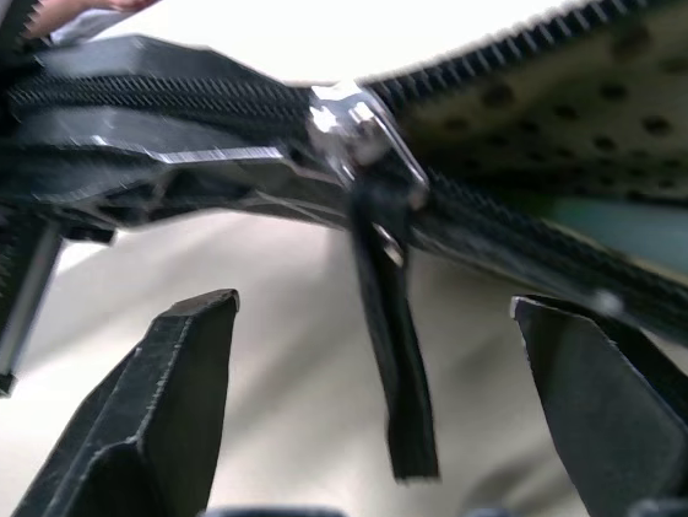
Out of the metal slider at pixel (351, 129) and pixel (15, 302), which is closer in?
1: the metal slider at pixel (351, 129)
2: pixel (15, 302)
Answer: 1
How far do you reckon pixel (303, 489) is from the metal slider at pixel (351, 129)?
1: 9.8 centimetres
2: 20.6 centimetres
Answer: 1
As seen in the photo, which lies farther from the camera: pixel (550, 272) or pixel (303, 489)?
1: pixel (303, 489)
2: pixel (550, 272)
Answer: 1
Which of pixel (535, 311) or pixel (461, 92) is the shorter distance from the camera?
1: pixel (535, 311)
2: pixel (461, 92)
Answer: 2
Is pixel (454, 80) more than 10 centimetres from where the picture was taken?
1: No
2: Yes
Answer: 1
